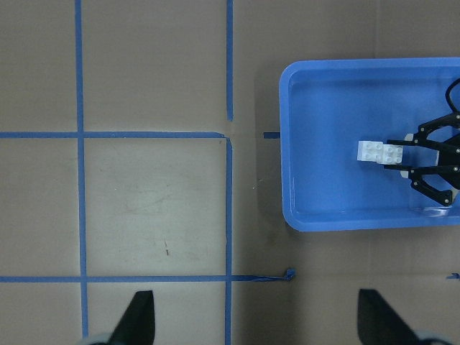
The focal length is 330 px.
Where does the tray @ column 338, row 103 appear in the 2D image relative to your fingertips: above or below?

In the 2D image, the tray @ column 338, row 103 is above the fingertips.

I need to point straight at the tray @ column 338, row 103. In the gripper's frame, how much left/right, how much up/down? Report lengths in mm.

The gripper should go 161mm to the right and 130mm up.

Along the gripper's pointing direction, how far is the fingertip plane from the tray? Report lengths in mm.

398mm or so.

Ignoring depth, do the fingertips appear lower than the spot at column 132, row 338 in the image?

No.

